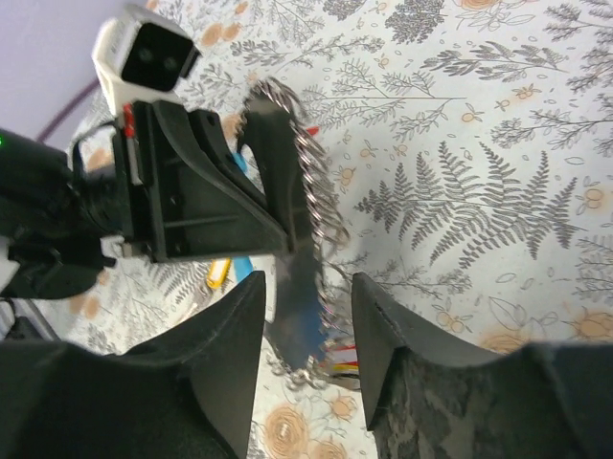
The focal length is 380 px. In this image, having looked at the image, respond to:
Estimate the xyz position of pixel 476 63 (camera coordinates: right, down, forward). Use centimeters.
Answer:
(13.7, -14.0, 30.6)

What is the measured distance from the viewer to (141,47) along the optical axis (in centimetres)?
22.6

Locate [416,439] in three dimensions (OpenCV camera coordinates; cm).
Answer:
(1.9, 3.7, 6.7)

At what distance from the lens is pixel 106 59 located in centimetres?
23.0

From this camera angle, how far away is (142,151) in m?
0.218

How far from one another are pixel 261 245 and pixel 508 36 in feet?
0.872

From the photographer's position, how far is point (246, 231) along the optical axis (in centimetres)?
21.2

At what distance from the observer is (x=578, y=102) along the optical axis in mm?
258

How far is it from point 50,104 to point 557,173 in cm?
75.5

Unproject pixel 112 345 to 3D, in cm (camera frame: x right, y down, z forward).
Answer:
(-22.6, 12.8, 42.6)

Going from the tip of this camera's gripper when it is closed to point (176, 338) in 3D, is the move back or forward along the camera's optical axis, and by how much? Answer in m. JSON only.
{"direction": "back", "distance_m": 0.068}

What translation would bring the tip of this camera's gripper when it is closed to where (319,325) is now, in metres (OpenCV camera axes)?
(0.005, 0.027, 0.038)

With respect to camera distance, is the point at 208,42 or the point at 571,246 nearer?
the point at 571,246

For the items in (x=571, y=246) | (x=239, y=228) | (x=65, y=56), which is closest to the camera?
(x=239, y=228)

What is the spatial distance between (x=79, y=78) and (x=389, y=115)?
608mm

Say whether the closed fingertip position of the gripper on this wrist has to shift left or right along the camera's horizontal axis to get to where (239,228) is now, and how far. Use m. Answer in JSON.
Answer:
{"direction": "left", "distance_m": 0.039}

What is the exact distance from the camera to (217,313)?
0.098 metres

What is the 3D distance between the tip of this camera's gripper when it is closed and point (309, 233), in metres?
0.041

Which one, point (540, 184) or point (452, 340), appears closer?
point (452, 340)

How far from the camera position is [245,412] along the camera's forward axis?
0.345 feet

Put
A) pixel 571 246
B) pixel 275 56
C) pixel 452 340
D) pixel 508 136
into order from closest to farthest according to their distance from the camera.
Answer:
pixel 452 340 → pixel 571 246 → pixel 508 136 → pixel 275 56

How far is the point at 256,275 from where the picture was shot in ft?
0.444

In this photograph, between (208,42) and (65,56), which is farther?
(65,56)

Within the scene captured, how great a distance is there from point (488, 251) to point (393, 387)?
213 millimetres

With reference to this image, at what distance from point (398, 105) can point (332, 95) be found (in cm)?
7.5

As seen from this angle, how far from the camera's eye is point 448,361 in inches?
2.40

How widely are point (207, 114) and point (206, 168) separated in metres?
0.055
